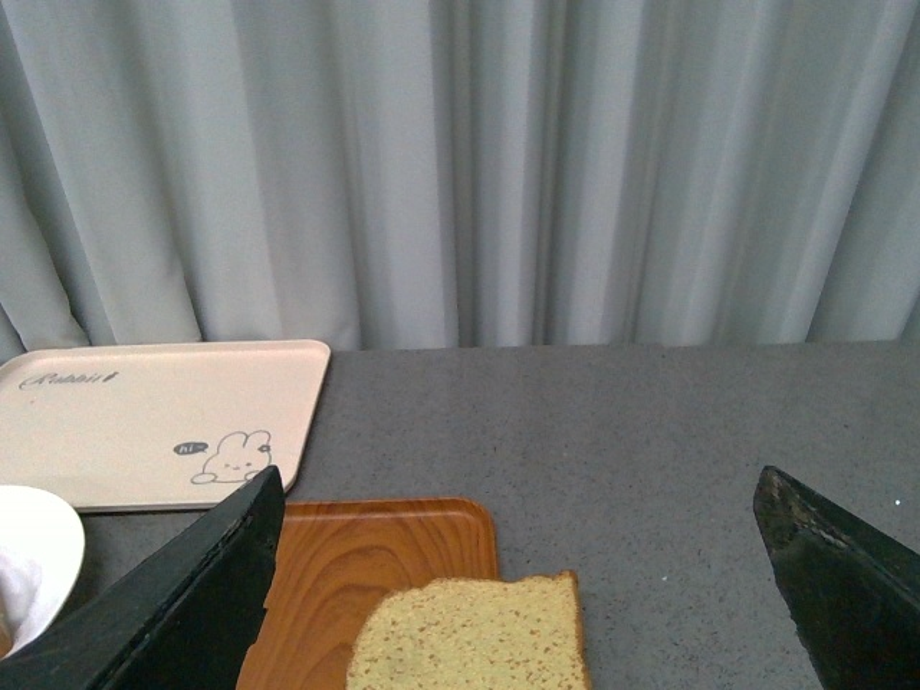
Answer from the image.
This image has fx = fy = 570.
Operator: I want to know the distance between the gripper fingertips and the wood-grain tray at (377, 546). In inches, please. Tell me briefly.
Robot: About 14.9 inches from the wood-grain tray at (377, 546).
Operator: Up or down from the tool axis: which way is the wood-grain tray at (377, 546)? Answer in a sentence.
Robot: You'd move down.
